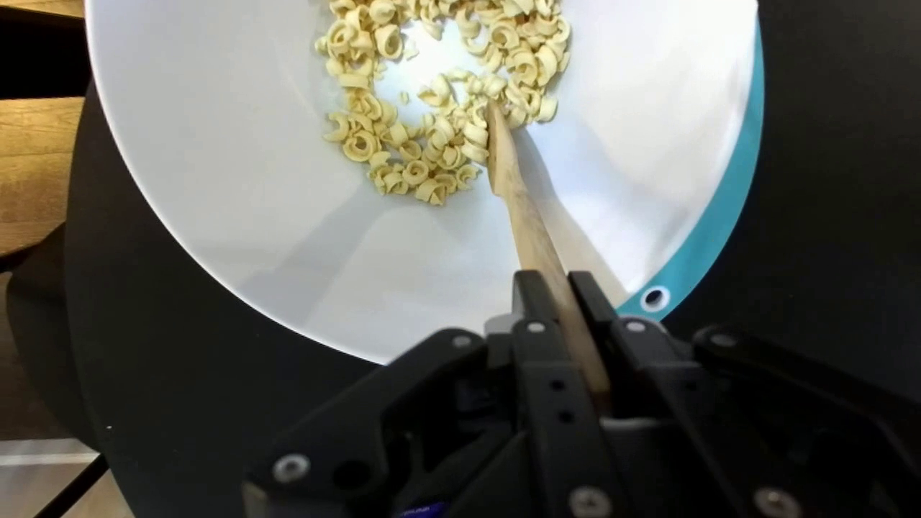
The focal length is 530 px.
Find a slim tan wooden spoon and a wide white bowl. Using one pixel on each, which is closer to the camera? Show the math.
Slim tan wooden spoon: at (538, 257), depth ~ 17.7 cm
Wide white bowl: at (369, 268), depth ~ 32.6 cm
Comparison: 17.7 < 32.6
Closer: slim tan wooden spoon
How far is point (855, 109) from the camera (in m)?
0.374
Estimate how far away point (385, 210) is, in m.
0.372
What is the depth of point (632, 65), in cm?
29.2
